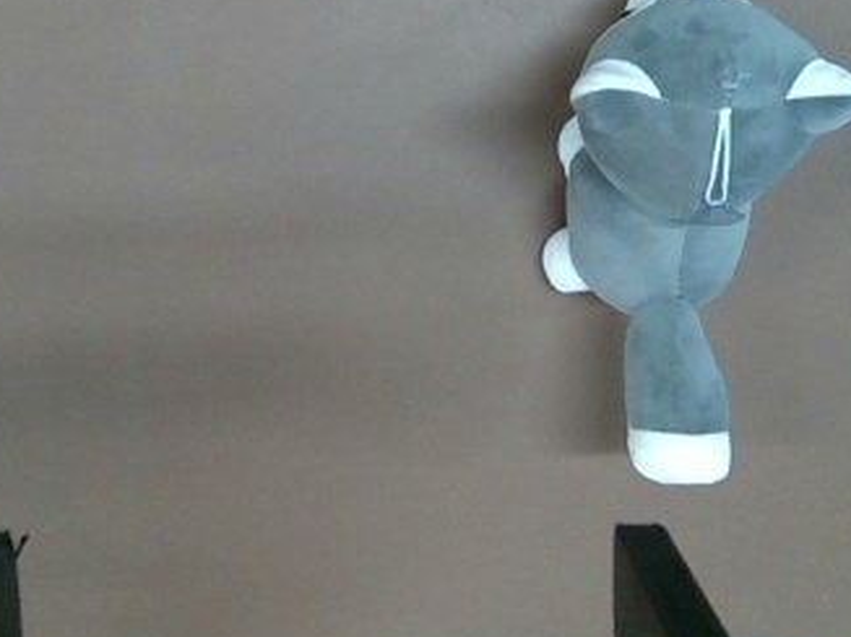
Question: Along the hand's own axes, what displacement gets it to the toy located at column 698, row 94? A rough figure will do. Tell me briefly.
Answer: Go 16 centimetres right, 6 centimetres up and 31 centimetres forward.

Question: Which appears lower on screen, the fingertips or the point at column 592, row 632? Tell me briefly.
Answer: In the 2D image, the point at column 592, row 632 appears lower than the fingertips.

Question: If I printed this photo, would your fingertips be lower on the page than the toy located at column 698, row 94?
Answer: Yes.

